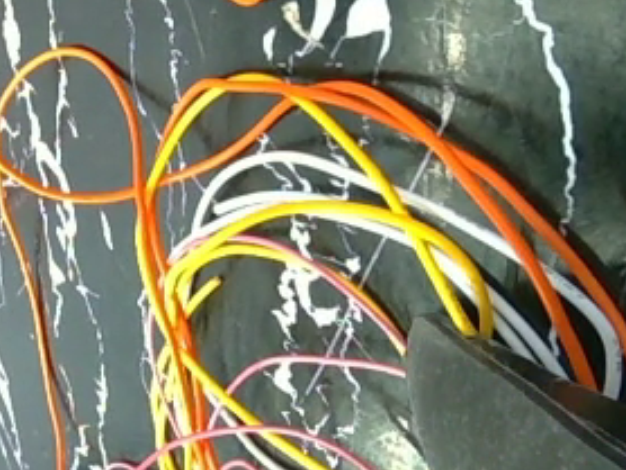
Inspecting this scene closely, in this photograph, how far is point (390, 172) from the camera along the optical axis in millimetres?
152

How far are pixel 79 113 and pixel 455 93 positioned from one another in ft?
0.372

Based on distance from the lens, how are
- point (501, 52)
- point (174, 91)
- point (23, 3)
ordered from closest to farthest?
point (501, 52)
point (174, 91)
point (23, 3)

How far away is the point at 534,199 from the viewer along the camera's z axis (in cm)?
13.4

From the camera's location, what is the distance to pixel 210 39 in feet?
0.570

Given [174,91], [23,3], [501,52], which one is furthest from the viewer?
[23,3]

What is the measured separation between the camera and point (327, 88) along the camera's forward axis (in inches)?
6.08

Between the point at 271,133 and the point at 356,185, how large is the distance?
22 mm

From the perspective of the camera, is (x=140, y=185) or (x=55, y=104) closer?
(x=140, y=185)

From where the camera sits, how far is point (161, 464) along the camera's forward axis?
241mm

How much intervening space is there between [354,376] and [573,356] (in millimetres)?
49

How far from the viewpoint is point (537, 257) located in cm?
13.6

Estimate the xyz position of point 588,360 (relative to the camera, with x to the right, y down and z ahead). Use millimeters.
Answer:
(39, 18, 136)

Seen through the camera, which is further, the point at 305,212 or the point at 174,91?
the point at 174,91

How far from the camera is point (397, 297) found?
0.160 m

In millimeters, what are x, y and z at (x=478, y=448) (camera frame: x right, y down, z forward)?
(21, 28, 122)

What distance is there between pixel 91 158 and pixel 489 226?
0.382ft

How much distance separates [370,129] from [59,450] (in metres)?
0.195

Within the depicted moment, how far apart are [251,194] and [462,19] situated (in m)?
0.062

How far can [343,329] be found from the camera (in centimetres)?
17.2

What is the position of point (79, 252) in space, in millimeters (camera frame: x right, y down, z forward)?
(-65, 5, 240)

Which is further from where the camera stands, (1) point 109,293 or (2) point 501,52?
(1) point 109,293

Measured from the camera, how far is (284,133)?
167 millimetres
